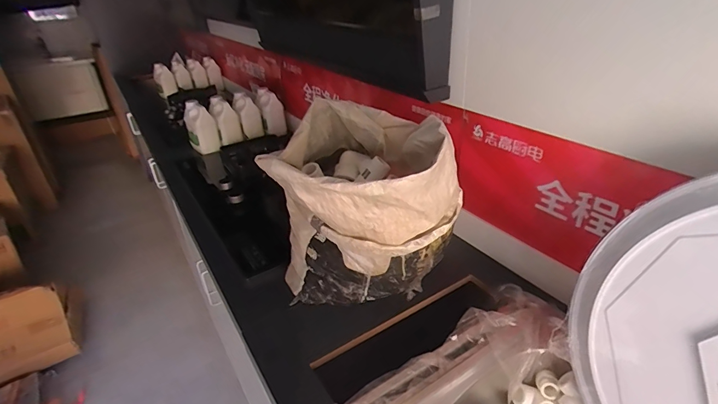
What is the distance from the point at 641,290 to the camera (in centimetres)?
46.4

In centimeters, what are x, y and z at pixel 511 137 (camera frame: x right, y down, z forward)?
(27.4, -11.6, 70.3)

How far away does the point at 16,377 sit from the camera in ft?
4.971

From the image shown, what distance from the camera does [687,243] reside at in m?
0.427

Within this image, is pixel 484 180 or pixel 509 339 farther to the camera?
pixel 484 180

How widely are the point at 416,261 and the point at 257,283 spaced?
0.355 meters

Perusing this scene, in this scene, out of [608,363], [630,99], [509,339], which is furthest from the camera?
[630,99]

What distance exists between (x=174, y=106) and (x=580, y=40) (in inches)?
70.18

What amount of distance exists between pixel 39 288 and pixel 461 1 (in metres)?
1.868

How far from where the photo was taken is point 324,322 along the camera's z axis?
2.528 feet

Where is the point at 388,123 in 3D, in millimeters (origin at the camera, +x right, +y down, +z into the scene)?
(52, -135, 678)

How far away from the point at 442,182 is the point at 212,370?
1.530m

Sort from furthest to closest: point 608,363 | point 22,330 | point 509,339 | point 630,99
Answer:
point 22,330 > point 630,99 > point 509,339 > point 608,363

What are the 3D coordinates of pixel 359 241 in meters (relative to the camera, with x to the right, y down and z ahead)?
(0.001, 0.056, 0.560)

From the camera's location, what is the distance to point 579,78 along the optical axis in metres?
0.715

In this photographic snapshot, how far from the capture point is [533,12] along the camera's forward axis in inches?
26.84

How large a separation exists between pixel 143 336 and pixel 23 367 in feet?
1.394

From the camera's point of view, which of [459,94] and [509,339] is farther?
[459,94]

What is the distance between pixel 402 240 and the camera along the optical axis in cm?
55.4

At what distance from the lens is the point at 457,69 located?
0.738 metres

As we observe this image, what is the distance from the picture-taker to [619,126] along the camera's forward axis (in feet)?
2.351

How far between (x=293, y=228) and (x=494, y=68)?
0.487 meters
